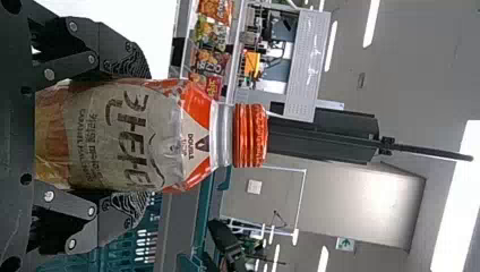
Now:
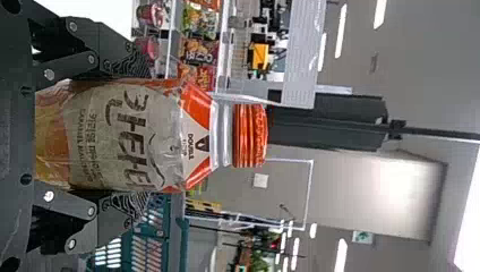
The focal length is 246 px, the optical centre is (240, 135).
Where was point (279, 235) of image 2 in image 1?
[259, 241]
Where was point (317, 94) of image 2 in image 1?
[317, 109]
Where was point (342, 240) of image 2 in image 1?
[324, 248]
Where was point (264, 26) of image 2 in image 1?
[256, 35]
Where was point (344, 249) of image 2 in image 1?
[326, 257]
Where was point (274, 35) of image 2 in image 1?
[265, 44]
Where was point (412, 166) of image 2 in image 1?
[396, 179]
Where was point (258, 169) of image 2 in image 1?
[253, 176]
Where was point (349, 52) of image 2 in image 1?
[338, 67]
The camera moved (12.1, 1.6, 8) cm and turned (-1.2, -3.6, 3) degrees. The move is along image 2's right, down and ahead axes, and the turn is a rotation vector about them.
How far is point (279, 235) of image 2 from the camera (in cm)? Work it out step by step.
In image 1: (259, 241)
Lens distortion: small
Corrected for the turn = (259, 241) rotated by (1.2, 3.6, -3) degrees = (280, 234)
Disparity in x = 280 - 279 = 1 px, too small to triangulate
Depth by eye ≈ 850.3 cm
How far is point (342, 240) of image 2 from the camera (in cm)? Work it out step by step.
In image 1: (324, 248)
Lens distortion: small
Corrected for the turn = (324, 248) rotated by (1.2, 3.6, -3) degrees = (347, 239)
Disparity in x = 347 - 342 = 5 px, too small to triangulate
Depth by eye ≈ 429.1 cm
